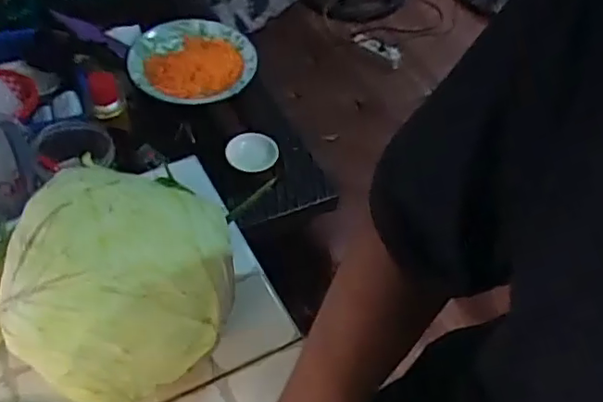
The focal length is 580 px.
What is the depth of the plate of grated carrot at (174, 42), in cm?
94.6
